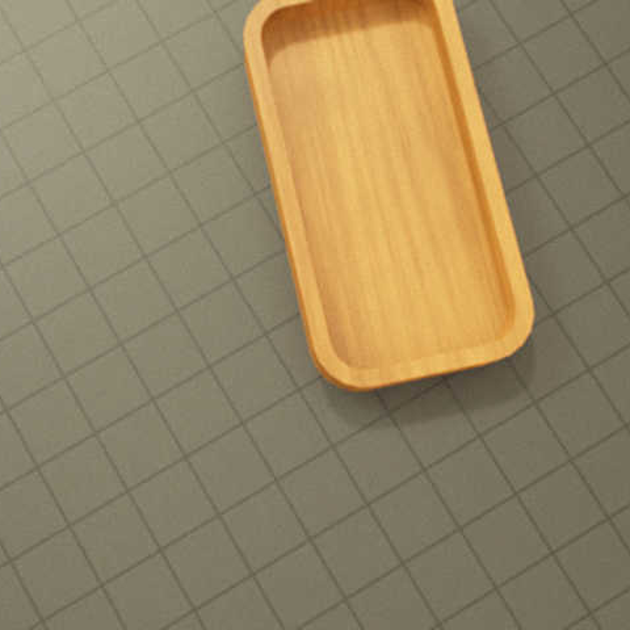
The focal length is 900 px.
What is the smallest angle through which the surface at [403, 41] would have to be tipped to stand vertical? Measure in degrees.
Approx. 90°.

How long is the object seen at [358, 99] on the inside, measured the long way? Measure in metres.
Approx. 0.13 meters.

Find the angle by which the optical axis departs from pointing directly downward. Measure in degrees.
Approx. 10°.

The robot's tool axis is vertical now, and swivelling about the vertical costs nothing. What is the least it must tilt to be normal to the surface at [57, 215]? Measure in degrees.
Approx. 0°.

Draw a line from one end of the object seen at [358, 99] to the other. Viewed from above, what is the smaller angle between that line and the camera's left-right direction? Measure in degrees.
Approx. 77°.

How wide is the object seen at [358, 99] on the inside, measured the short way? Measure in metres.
Approx. 0.06 meters.

